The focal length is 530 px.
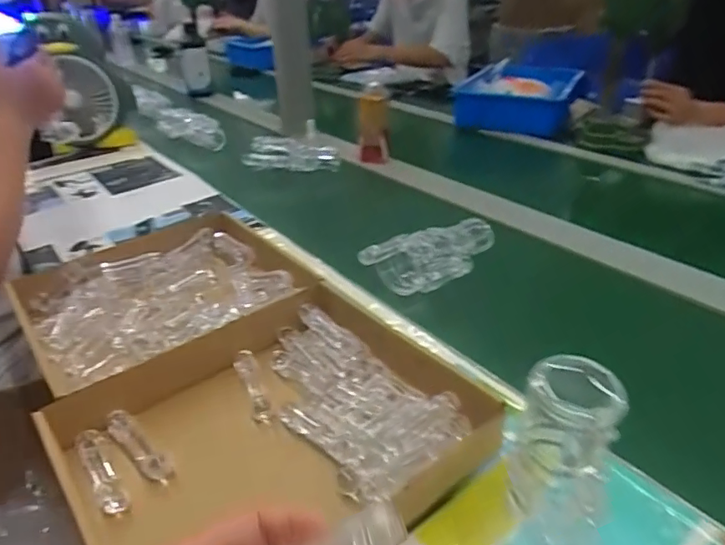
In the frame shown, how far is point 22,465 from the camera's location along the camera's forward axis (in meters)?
0.715

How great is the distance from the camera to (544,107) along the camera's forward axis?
1.222 m

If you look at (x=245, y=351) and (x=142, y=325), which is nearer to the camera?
(x=245, y=351)

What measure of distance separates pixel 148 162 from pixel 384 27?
138.1 cm

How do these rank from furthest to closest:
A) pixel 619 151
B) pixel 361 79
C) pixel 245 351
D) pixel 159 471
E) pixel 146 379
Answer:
pixel 361 79, pixel 619 151, pixel 245 351, pixel 146 379, pixel 159 471

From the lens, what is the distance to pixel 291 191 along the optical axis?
1.118 m

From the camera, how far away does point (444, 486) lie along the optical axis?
42.2 cm

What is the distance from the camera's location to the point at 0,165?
832 mm

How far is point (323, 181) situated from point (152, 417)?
67.5 centimetres

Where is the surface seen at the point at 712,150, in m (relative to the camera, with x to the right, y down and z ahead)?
(0.674, -0.236, 1.025)

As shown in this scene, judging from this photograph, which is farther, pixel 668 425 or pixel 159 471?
pixel 668 425

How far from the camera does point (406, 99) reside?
161.3 centimetres

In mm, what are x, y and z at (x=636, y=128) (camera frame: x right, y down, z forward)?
(599, -315, 1163)

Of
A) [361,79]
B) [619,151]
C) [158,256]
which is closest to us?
[158,256]

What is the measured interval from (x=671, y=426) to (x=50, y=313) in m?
0.756

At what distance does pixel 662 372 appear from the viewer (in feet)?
2.032

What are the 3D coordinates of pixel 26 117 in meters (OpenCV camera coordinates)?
(-0.501, -0.231, 0.792)

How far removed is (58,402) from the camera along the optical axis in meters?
0.472

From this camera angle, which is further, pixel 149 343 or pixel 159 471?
pixel 149 343

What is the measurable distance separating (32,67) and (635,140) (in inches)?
43.91

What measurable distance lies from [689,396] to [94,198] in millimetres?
1005

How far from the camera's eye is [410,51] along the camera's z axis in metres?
2.006

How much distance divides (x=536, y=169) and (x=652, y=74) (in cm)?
31.0
